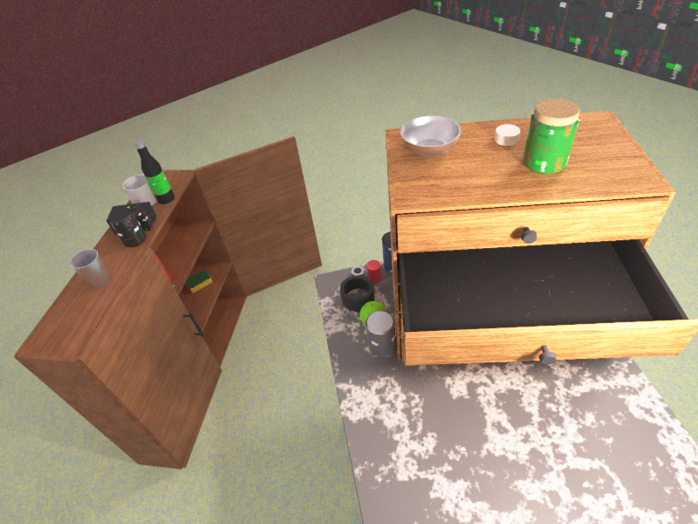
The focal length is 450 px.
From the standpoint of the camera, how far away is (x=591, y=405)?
3.464 ft

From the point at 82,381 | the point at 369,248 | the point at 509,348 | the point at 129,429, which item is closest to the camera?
the point at 509,348

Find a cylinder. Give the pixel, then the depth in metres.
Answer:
(507, 134), 0.926 metres

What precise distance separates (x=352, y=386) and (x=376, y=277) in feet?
1.157

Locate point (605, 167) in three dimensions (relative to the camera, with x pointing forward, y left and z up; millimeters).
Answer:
(856, -483, 179)

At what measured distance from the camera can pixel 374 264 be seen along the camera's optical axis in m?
1.359

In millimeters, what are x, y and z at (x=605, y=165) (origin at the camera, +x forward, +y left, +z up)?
(859, -487, 183)

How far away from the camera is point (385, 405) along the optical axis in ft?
3.634

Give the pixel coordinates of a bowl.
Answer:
[430, 134]

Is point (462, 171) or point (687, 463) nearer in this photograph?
point (462, 171)

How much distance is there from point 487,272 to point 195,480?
4.443ft

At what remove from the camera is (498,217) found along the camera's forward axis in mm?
820

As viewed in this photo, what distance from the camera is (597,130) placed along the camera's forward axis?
0.942 meters

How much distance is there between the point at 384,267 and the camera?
4.652 ft

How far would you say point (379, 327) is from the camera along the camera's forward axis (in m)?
1.135

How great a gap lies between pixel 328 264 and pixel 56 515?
4.916 ft

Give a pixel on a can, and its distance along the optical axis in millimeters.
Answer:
(380, 334), 1126 millimeters

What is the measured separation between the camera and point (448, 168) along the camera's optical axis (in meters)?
0.902

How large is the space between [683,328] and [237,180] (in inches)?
60.72

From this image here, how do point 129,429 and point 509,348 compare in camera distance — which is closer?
point 509,348
